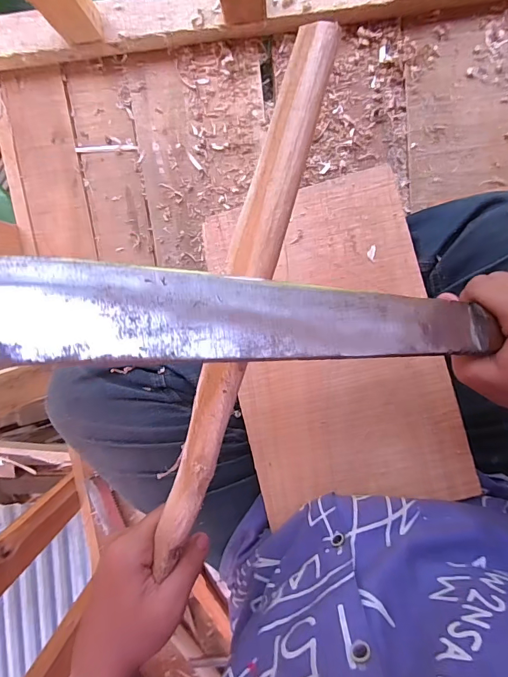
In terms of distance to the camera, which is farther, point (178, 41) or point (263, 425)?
point (178, 41)

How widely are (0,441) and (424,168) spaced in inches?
72.73

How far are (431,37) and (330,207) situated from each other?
312mm

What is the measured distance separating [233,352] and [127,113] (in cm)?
50.8

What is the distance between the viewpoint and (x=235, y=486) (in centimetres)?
43.1

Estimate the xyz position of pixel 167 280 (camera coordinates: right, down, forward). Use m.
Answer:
(-0.039, -0.026, 0.182)

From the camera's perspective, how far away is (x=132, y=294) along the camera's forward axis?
17.3cm

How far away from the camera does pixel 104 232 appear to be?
58.3 centimetres

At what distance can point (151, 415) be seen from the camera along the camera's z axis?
38.4 cm

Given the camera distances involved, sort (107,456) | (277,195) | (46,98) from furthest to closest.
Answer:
1. (46,98)
2. (107,456)
3. (277,195)

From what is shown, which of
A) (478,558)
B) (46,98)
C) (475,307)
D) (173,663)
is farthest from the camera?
(173,663)

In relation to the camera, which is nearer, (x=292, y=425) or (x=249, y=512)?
(x=292, y=425)

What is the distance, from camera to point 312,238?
40.0 cm

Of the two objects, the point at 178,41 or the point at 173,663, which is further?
the point at 173,663

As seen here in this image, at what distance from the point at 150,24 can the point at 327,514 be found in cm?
59.3

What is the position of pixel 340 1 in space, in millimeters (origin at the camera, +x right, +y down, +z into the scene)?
(103, -403, 482)

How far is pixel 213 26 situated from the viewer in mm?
495

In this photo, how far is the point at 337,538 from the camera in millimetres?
325

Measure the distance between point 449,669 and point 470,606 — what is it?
0.053 metres

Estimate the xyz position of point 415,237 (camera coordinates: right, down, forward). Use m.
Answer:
(0.164, -0.102, 0.408)

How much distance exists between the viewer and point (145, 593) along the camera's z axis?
280 millimetres

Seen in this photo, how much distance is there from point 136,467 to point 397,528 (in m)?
0.245

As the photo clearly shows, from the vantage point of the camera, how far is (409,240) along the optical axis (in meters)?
0.392
